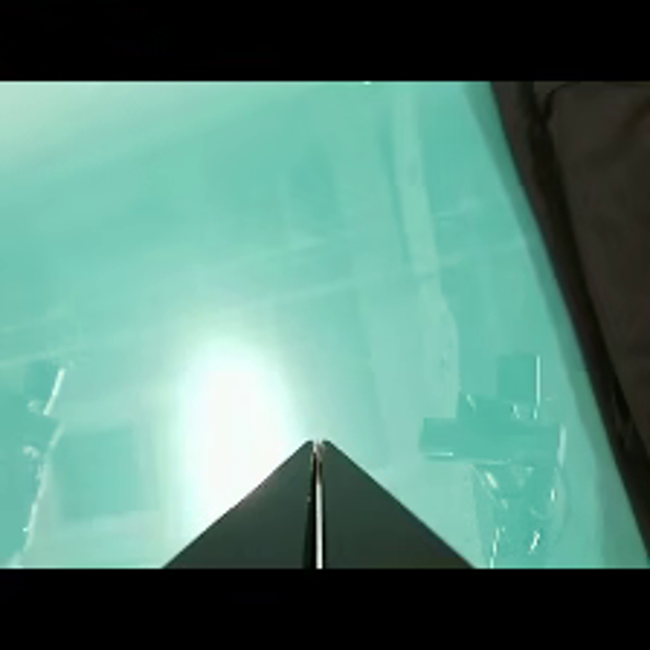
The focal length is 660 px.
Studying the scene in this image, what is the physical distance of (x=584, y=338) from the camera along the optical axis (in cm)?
35.0

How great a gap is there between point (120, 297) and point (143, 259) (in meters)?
0.03

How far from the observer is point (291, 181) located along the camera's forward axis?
0.40 meters

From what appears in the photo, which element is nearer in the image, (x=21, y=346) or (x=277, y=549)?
(x=277, y=549)

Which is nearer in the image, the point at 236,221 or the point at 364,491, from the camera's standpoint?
the point at 364,491

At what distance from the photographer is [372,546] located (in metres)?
0.11

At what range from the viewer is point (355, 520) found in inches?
4.79

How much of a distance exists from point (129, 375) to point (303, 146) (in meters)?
0.18

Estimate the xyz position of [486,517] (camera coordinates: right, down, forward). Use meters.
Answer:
(0.112, 0.086, 0.364)

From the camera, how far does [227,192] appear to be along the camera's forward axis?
0.41m

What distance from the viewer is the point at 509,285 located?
36.3cm

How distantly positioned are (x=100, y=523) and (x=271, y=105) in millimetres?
286

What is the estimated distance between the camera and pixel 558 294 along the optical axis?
14.02 inches

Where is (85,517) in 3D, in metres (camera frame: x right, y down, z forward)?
(-0.129, 0.103, 0.438)

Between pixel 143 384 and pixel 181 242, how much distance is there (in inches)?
3.70

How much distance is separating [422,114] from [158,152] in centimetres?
16.6

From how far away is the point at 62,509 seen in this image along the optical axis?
1.454ft

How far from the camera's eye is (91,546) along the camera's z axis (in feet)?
1.43

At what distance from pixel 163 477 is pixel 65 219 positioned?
18.3 centimetres

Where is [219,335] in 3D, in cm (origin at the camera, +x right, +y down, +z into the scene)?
(-3.9, -1.6, 41.3)

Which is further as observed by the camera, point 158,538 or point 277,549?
point 158,538
